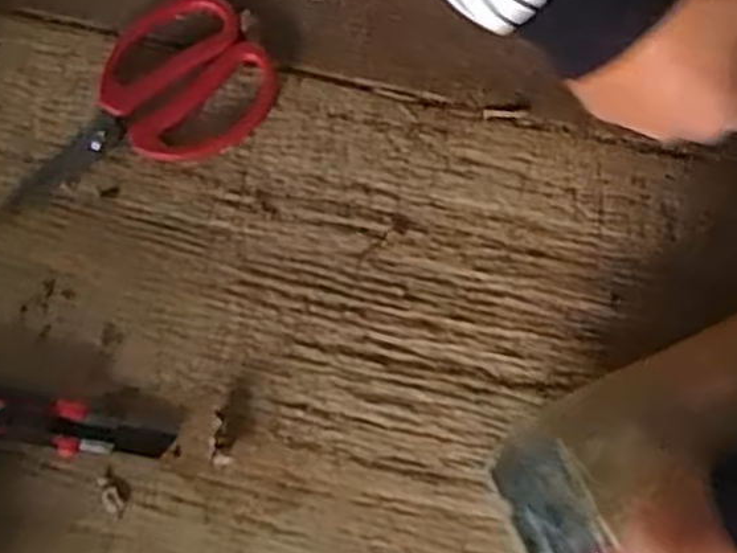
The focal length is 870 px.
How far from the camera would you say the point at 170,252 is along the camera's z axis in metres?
0.53

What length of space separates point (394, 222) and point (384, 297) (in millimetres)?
45

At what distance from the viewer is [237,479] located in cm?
50.2

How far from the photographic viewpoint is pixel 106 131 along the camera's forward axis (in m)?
0.53

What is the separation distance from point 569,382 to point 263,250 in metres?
0.20

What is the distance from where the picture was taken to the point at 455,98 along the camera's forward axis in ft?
1.77

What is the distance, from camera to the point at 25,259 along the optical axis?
525 millimetres

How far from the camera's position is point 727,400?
39.3 cm

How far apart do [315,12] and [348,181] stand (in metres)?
0.11

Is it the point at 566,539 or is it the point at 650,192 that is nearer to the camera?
the point at 566,539

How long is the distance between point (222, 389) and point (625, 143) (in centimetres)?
28.6

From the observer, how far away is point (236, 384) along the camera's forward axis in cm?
51.2

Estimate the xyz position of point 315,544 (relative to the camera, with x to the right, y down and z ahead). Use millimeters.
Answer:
(-30, 151, 499)

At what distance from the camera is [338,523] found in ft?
1.64

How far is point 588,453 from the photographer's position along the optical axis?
15.97 inches

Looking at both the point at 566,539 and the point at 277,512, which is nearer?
the point at 566,539

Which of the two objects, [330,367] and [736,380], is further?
[330,367]

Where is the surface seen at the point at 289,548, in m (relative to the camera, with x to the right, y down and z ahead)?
(-0.045, 0.153, 0.499)

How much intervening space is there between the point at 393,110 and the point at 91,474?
0.28 meters

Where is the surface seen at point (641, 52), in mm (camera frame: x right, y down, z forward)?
(113, -93, 357)

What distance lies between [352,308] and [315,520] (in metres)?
0.12
